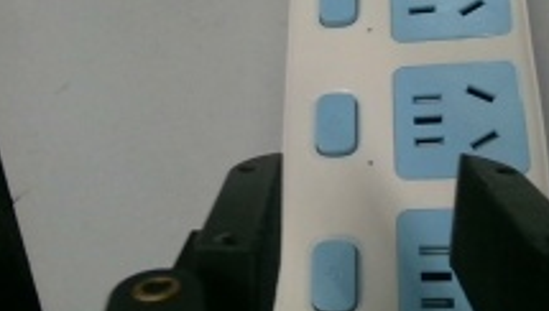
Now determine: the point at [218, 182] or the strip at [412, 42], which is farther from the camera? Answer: point at [218, 182]
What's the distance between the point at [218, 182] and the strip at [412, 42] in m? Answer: 0.079
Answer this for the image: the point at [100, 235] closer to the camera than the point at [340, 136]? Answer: no
